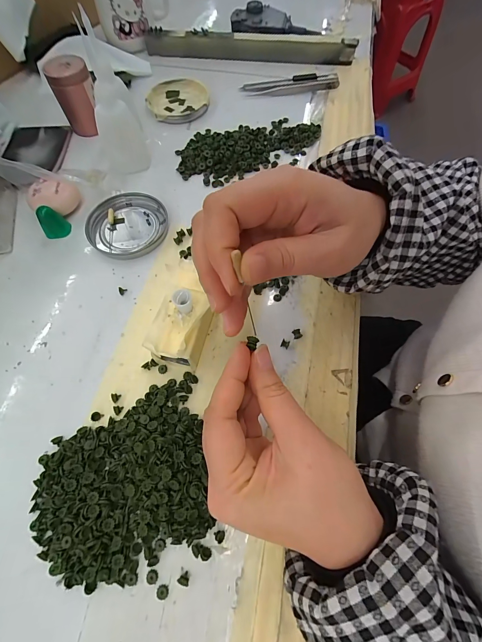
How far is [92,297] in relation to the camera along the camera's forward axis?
272 mm

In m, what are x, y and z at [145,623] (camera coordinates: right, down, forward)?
(-0.057, 0.181, 0.179)

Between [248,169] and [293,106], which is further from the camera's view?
[293,106]

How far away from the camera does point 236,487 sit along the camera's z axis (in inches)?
5.58

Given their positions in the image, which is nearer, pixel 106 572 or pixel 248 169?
pixel 106 572

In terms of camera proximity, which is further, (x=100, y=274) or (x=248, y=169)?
(x=248, y=169)

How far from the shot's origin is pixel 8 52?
0.397m

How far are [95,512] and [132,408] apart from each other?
68 millimetres

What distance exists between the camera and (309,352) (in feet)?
0.813

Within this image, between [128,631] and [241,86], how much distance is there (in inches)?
21.95

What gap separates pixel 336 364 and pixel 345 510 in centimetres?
11.8

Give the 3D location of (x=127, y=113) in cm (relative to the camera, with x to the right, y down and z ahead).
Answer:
(-11.5, -21.0, 30.2)

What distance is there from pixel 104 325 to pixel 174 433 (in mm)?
115

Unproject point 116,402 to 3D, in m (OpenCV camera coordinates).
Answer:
(-0.097, 0.063, 0.231)

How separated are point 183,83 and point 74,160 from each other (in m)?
0.186

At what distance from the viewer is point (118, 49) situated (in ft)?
1.390

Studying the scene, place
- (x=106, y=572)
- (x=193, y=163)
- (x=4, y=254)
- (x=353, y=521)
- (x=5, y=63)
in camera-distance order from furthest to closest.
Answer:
(x=5, y=63) > (x=193, y=163) > (x=4, y=254) > (x=106, y=572) > (x=353, y=521)

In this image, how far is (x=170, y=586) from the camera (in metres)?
0.186

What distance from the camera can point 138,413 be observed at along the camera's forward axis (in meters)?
0.224

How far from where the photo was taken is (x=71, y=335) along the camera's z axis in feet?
0.844

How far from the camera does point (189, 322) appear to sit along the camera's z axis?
0.737 feet

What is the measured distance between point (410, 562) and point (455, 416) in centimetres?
10.5

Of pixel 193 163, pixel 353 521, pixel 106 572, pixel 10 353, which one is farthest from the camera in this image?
pixel 193 163
